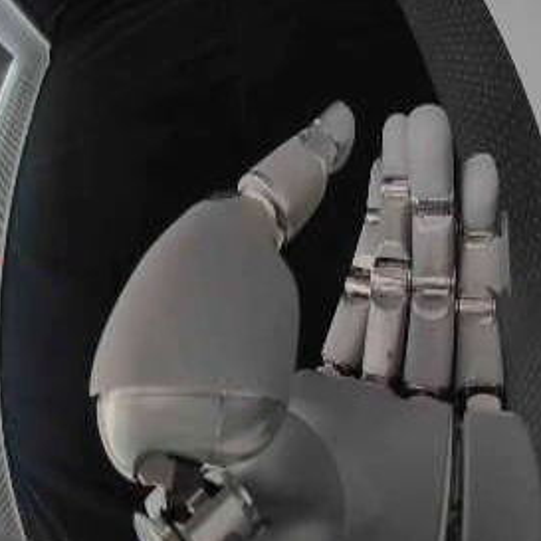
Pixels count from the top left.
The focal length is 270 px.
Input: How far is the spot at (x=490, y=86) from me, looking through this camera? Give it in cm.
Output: It's 16.4 cm away.
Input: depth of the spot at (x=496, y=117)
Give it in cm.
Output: Approximately 16.9 cm.
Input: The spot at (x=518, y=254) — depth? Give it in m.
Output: Looks like 0.182 m.
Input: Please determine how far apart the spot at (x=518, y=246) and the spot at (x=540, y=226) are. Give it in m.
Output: Straight line: 0.037 m.
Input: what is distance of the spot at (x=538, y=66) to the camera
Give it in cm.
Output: Roughly 10.2 cm from the viewpoint.
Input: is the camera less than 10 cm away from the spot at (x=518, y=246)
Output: no
